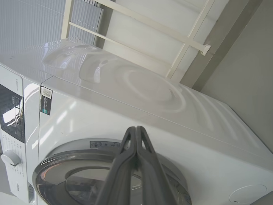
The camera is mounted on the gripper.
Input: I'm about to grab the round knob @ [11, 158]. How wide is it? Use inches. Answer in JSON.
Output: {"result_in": 2.1}
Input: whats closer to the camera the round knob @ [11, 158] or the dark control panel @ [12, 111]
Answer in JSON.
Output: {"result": "dark control panel"}
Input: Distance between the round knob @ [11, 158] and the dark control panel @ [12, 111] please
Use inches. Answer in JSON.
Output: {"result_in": 7.1}
